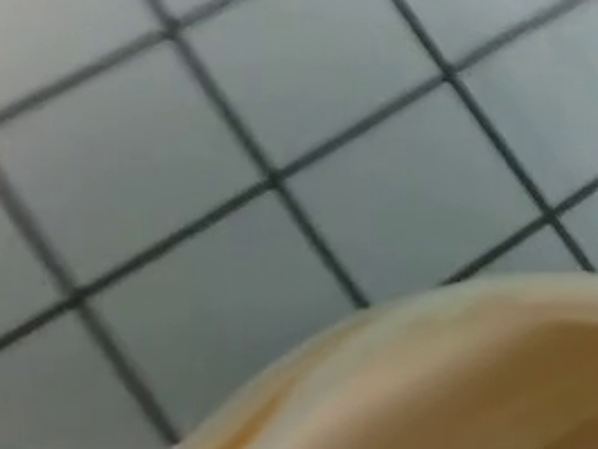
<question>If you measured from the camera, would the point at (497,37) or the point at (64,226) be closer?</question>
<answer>the point at (64,226)</answer>
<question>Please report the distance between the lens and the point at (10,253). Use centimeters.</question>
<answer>29.7cm</answer>
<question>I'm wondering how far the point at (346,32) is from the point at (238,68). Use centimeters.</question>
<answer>3.0cm</answer>
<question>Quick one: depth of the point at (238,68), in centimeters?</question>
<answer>32.6cm</answer>
